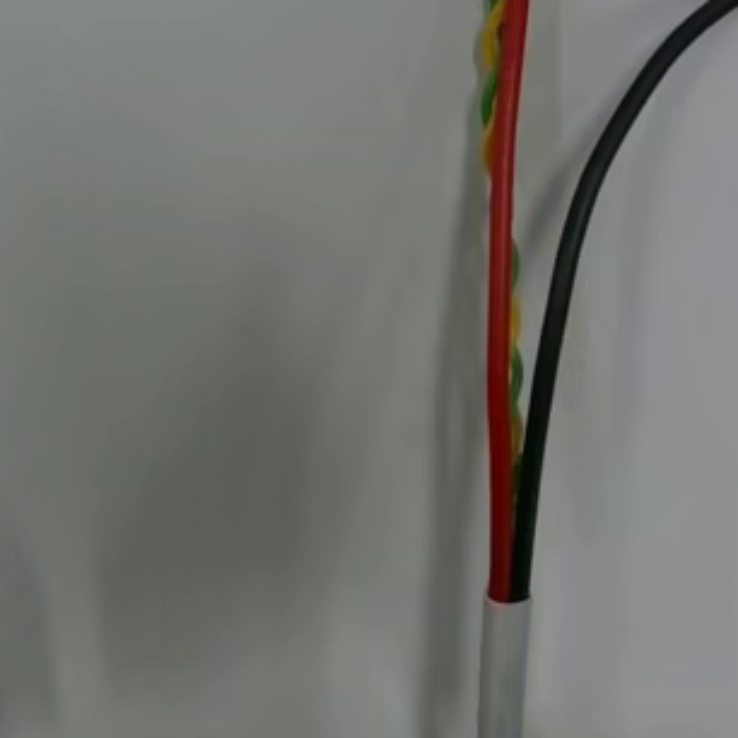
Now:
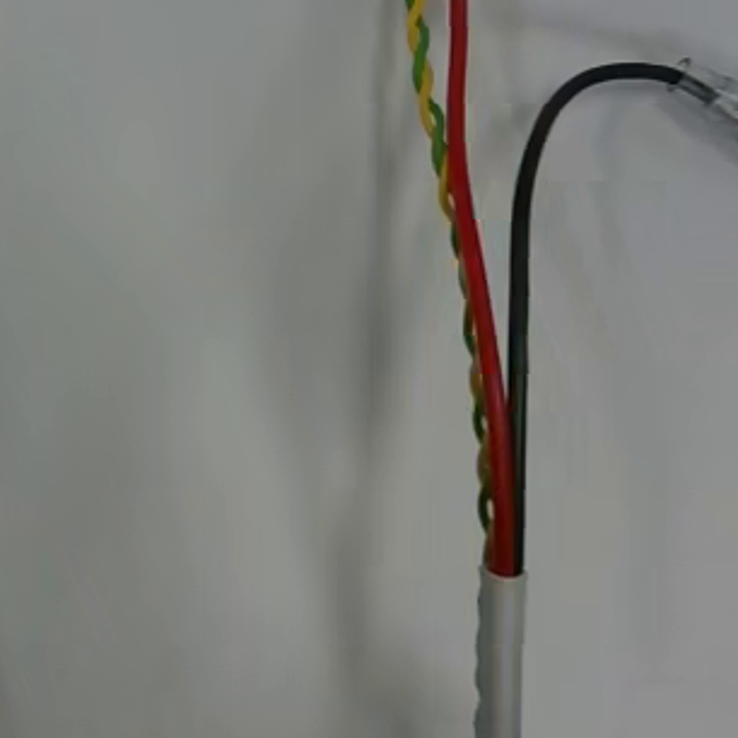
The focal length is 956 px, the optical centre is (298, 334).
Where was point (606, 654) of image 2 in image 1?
out of view
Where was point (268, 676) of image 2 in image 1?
out of view
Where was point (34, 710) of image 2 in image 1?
out of view
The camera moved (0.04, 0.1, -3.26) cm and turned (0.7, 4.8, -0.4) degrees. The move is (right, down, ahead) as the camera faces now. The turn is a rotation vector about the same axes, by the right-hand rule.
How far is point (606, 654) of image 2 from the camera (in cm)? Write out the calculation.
Same point in image 1: out of view, so can't triangulate
Estimated depth ≈ 15.1 cm
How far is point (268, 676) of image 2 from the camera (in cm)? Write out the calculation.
Same point in image 1: out of view, so can't triangulate
Estimated depth ≈ 14.8 cm
